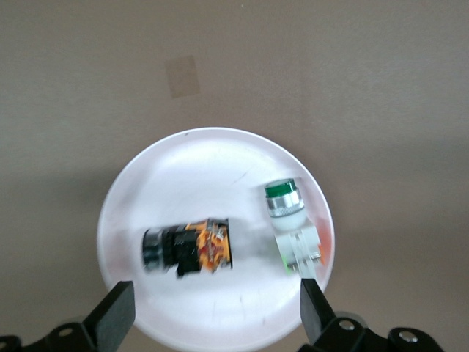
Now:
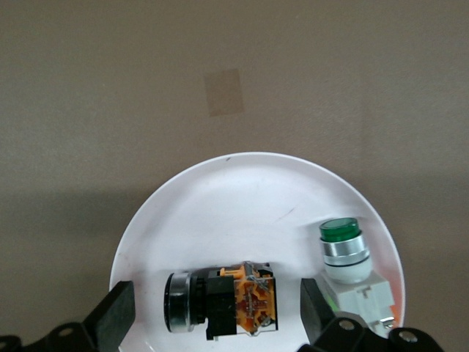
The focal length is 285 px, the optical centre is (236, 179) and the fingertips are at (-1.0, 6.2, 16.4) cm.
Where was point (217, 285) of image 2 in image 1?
[182, 236]
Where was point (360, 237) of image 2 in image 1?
[294, 193]
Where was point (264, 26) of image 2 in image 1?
[213, 15]
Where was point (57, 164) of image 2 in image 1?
[46, 145]
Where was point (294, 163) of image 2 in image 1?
[244, 135]
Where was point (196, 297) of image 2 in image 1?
[167, 247]
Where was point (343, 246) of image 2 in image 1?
[281, 201]
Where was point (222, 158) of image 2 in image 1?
[181, 133]
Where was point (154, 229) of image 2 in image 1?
[131, 195]
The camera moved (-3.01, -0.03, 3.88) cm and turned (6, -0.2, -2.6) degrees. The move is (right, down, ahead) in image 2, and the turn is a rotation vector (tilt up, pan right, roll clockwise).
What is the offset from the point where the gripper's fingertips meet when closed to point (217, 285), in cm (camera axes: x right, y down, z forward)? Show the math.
Match in image 1: (182, 236)
Lens distortion: small
Without the rotation = (182, 236) rotated by (-6, 0.2, 2.6) degrees = (178, 265)
Parallax in x = 178 - 217 = -39 px
Pixels from centre = 178 - 236 = -58 px
Depth = (focal length · move right - pixels from centre · move ahead) / parallax = (285 · (-3.01) - (-58) · 3.88) / (-39) = (-857.85 - (-225.04)) / (-39) = -632.81 / (-39) = 16.2 cm
Right of the camera = (x - centre x) · depth / focal length = (217 - 236) · 16.2 / 285 = -1.1 cm
Down from the camera = (y - centre y) · depth / focal length = (285 - 179) · 16.2 / 285 = 6.0 cm
Offset = (right, down, depth) - fingertips = (-1.1, 6.0, 16.2) - (-1.0, 6.2, 16.4) = (-0.1, -0.2, -0.2) cm
Would closing now pinch that exact spot? yes
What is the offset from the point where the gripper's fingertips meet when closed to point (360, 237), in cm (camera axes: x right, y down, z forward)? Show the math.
Match in image 1: (294, 193)
Lens distortion: small
Without the rotation = (294, 193) rotated by (-6, 0.2, 2.6) degrees = (294, 226)
Parallax in x = 294 - 360 = -66 px
Pixels from centre = 294 - 236 = 58 px
Depth = (focal length · move right - pixels from centre · move ahead) / parallax = (285 · (-3.01) - 58 · 3.88) / (-66) = (-857.85 - 225.04) / (-66) = -1082.89 / (-66) = 16.4 cm
Right of the camera = (x - centre x) · depth / focal length = (360 - 236) · 16.4 / 285 = 7.1 cm
Down from the camera = (y - centre y) · depth / focal length = (237 - 179) · 16.4 / 285 = 3.3 cm
Offset = (right, down, depth) - fingertips = (7.1, 3.3, 16.4) - (-1.0, 6.2, 16.4) = (8.1, -2.9, 0.0) cm
Would closing now pinch that exact spot? no
